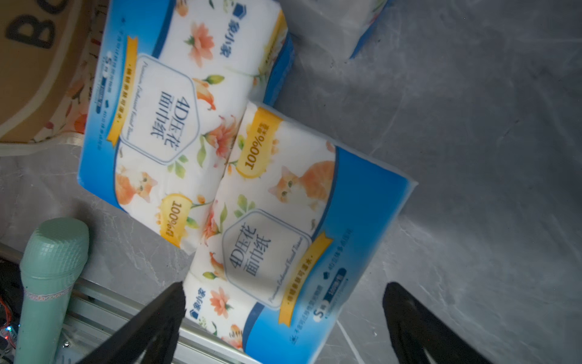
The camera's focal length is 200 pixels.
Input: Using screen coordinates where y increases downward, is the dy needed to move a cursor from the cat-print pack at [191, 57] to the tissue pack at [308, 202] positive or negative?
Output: positive
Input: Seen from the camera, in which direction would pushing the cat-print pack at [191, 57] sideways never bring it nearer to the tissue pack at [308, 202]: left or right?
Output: left
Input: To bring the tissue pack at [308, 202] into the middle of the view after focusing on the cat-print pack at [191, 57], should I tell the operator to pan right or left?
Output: right
